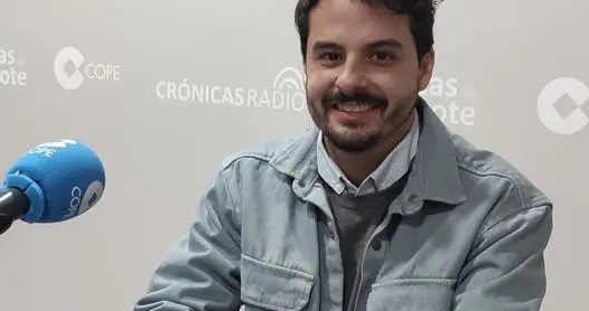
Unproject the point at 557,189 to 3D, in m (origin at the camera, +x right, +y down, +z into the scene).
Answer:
(0.63, 0.08, 2.25)

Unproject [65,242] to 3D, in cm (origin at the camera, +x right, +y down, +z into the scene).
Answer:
(-77, 29, 307)

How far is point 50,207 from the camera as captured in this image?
3.51 feet

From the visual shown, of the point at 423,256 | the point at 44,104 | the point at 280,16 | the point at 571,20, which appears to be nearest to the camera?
the point at 423,256

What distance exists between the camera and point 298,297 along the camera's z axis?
58.9 inches

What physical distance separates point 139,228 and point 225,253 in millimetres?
1388

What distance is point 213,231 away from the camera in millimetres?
1583

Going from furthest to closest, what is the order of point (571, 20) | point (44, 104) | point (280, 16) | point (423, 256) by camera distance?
point (44, 104) → point (280, 16) → point (571, 20) → point (423, 256)

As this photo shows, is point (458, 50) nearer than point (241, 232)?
No

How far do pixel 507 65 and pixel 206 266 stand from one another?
3.49ft

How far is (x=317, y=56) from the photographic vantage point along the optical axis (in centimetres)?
154

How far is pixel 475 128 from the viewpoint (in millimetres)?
2331

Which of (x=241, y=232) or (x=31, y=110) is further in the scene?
(x=31, y=110)

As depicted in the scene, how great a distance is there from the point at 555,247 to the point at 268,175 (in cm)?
97

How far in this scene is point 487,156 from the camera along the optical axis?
1.53 meters

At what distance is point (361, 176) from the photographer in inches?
61.9

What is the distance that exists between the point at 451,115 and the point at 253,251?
0.97 meters

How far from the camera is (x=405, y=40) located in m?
1.52

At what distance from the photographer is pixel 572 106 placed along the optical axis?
7.21 feet

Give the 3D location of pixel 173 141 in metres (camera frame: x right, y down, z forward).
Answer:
(-0.37, -0.04, 2.81)

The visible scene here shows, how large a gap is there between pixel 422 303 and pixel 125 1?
1.73m

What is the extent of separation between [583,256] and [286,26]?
1.00 metres
